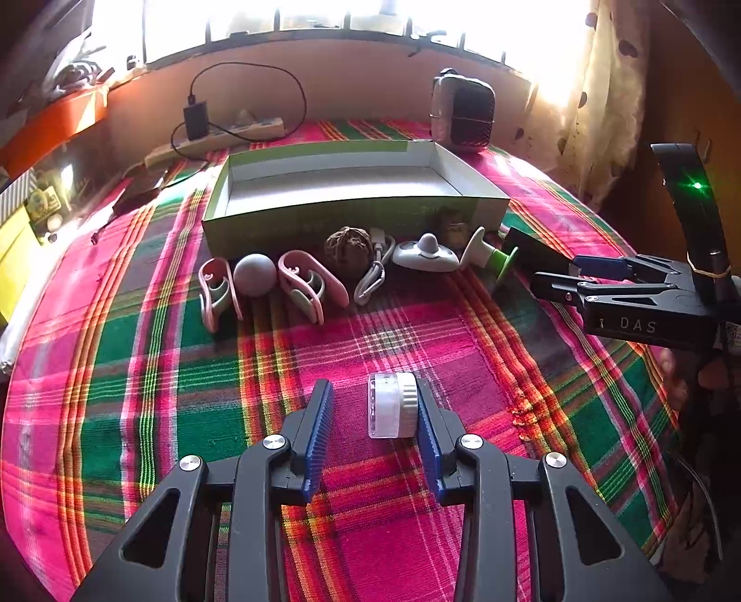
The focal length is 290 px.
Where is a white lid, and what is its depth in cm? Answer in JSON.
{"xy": [409, 406], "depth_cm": 10.3}
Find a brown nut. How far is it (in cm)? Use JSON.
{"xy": [348, 248], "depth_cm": 15.7}
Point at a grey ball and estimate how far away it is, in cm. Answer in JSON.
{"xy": [255, 274], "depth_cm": 15.0}
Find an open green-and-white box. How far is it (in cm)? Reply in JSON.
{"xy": [352, 218], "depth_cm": 18.6}
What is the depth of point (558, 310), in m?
0.178
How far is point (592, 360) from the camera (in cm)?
15.0
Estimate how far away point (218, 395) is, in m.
0.122
